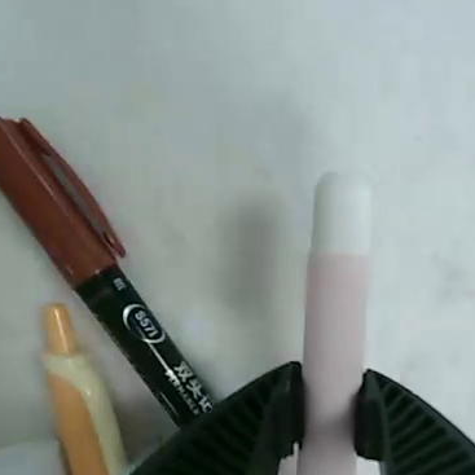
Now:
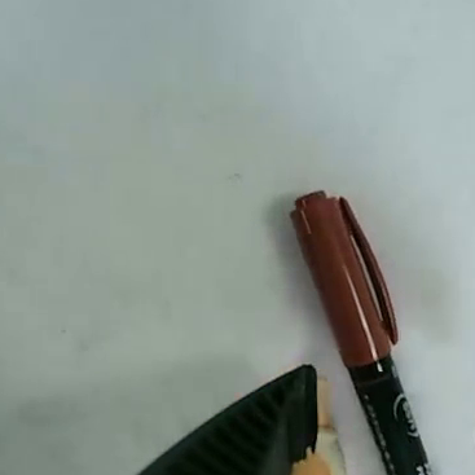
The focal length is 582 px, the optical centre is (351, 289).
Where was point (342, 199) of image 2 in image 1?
[23, 120]
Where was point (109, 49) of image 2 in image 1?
out of view
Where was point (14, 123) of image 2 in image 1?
out of view
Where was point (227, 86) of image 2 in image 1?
out of view
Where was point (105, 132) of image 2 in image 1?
out of view
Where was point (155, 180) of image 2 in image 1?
out of view
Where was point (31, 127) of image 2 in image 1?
out of view
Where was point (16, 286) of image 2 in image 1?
out of view
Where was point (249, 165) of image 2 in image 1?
out of view
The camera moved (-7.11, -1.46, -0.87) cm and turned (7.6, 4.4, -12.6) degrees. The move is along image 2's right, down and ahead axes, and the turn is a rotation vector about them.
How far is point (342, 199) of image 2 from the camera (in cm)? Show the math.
In image 1: (23, 120)
Lens distortion: small
Corrected for the turn = (23, 120) rotated by (-7.6, -4.4, 12.6) degrees = (13, 123)
Disparity in x = 13 - 342 = -329 px
Pixels from centre = 13 - 351 = -338 px
Depth = (focal length × move right - pixels from centre × move ahead) / disparity = (582 × (-7.11) - (-338) × (-0.87)) / (-329) = (-4138.02 - 294.06) / (-329) = -4432.08 / (-329) = 13.5 cm
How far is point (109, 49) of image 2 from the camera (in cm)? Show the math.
In image 1: out of view, so can't triangulate
Depth ≈ 13.9 cm
